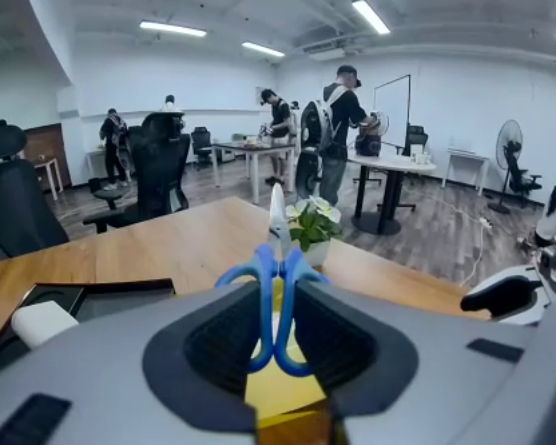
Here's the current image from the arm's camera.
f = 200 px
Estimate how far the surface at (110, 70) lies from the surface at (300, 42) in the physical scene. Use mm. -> 4421mm
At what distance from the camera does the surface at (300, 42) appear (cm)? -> 379.8cm
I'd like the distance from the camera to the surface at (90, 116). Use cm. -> 262.8cm
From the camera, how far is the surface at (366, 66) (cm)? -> 367.2cm
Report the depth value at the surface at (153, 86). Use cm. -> 317.2cm
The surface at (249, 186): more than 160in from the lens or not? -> No
